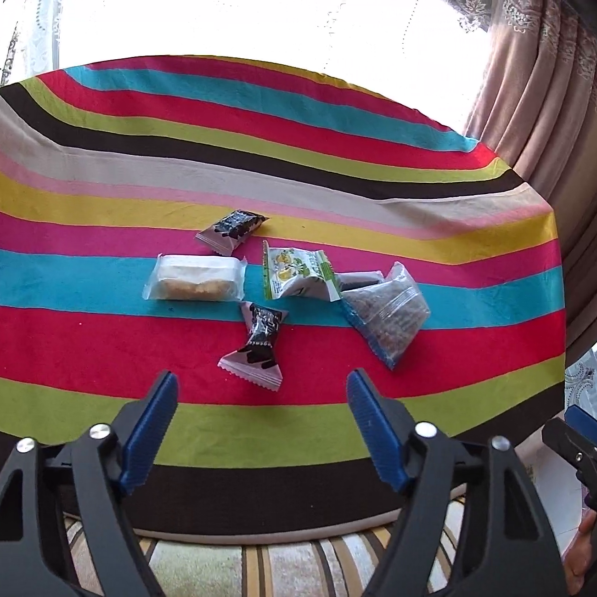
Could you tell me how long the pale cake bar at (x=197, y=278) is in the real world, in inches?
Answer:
3.0 in
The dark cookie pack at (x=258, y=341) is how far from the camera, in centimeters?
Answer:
17.4 cm
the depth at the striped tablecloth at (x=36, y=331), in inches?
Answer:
7.0 in
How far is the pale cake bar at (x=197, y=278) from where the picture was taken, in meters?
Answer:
0.218 m
